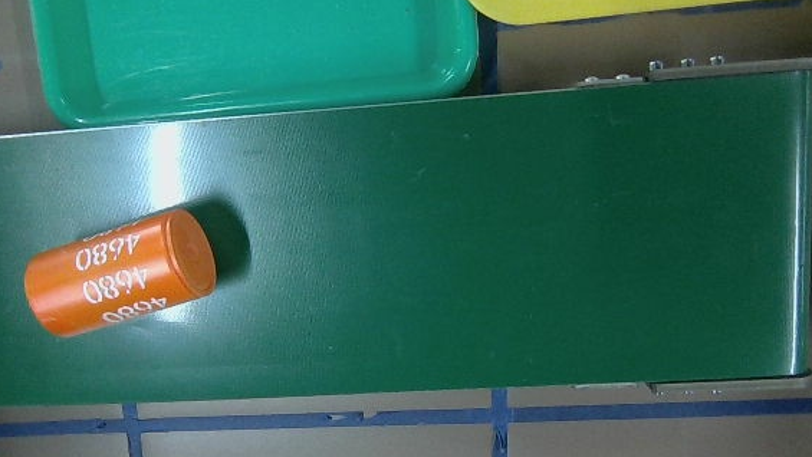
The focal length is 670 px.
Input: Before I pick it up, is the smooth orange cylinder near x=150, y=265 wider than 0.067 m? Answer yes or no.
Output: No
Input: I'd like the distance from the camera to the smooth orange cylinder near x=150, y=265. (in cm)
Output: 32.1 cm
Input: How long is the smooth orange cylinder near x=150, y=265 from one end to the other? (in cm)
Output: 9.5 cm
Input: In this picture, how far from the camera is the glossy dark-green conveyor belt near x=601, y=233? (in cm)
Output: 33.1 cm
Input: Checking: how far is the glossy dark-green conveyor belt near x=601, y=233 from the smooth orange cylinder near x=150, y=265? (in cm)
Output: 22.1 cm
